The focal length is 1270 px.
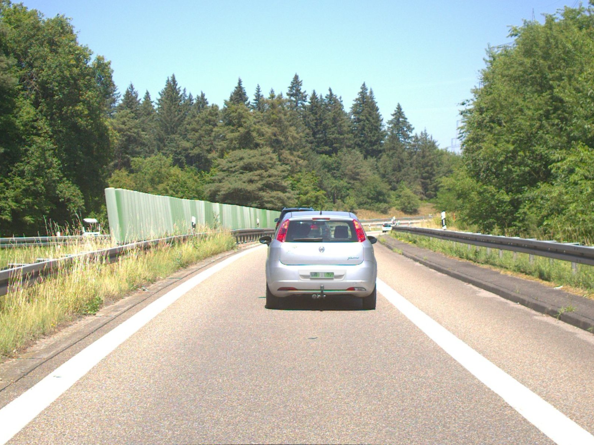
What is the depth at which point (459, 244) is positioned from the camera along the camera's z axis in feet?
138

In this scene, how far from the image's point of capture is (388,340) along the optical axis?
48.8 feet

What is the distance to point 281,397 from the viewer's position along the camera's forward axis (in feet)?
33.7

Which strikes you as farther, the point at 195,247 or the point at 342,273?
the point at 195,247

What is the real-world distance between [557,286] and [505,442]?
14.7 meters

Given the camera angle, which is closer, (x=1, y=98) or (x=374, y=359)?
(x=374, y=359)

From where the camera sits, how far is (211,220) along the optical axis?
47.5 metres

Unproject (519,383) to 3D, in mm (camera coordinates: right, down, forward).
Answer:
(1961, 1419, 11274)

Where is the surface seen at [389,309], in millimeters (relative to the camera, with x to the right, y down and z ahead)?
(1373, 1276, 18820)

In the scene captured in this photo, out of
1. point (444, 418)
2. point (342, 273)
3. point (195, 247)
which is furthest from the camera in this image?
point (195, 247)

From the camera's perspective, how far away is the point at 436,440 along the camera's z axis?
8443 millimetres

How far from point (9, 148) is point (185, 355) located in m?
59.9

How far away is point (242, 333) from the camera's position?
15567 mm

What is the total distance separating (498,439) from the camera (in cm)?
861

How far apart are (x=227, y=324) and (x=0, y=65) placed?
5644 cm

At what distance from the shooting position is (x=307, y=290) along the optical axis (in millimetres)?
17667

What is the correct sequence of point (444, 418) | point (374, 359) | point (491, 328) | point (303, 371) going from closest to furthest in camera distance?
point (444, 418) → point (303, 371) → point (374, 359) → point (491, 328)

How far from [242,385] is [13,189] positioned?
205ft

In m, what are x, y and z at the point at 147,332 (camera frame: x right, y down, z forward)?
(-1.82, 1.33, 15.43)

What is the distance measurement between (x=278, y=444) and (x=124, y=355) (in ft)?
16.5

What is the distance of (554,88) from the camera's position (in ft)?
178

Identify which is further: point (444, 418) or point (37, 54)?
point (37, 54)

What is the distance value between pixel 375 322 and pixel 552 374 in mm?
5439
